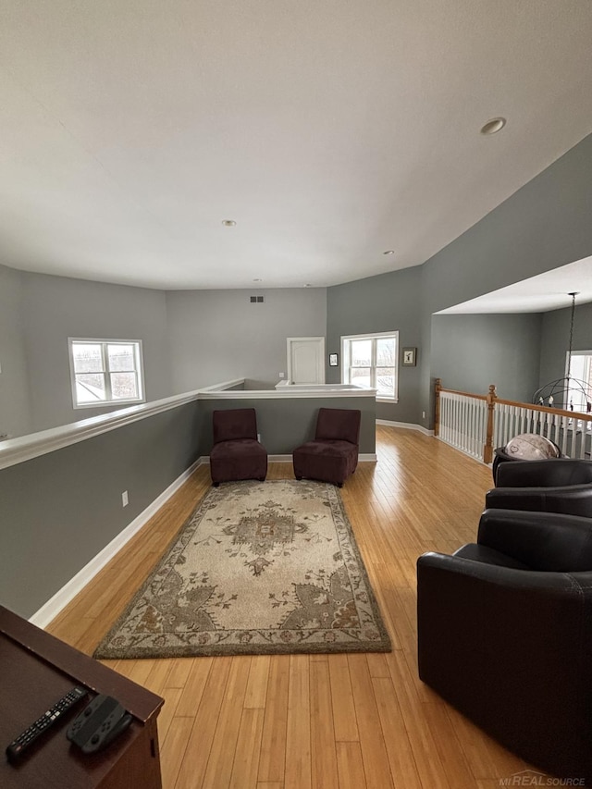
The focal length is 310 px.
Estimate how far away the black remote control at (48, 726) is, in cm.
71.6
